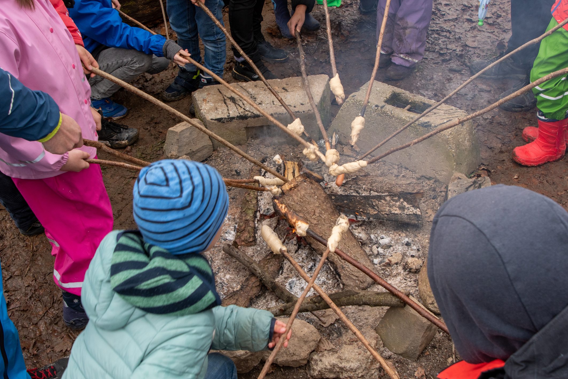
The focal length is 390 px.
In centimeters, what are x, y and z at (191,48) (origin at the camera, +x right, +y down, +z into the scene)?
(-102, -156, 438)

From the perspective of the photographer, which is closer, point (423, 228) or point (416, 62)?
point (423, 228)

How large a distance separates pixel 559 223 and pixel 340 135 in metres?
2.73

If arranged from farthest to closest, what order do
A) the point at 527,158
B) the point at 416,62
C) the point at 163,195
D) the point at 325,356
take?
1. the point at 416,62
2. the point at 527,158
3. the point at 325,356
4. the point at 163,195

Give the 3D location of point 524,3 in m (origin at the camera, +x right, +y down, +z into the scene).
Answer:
(2.74, -2.12, 4.50)

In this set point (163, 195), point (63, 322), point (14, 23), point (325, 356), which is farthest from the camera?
point (63, 322)

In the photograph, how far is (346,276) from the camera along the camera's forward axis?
2.69 m

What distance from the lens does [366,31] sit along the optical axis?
5.57m

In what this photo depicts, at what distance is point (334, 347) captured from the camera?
243cm

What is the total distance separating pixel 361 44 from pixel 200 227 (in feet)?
15.5

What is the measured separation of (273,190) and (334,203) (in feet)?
1.59

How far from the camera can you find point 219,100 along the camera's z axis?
147 inches

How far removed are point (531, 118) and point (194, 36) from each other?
371cm

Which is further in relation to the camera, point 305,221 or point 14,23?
point 305,221

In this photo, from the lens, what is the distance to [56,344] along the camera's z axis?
2.74 metres

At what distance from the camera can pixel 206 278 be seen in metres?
1.44

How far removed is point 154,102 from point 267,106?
4.52 ft

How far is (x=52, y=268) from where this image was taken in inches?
125

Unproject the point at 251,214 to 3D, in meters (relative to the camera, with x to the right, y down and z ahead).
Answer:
(-0.26, 0.19, 3.13)

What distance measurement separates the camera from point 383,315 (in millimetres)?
2644

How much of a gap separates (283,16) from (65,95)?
3851 mm

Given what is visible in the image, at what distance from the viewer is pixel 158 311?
1311 millimetres

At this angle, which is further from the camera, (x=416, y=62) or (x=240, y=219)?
(x=416, y=62)
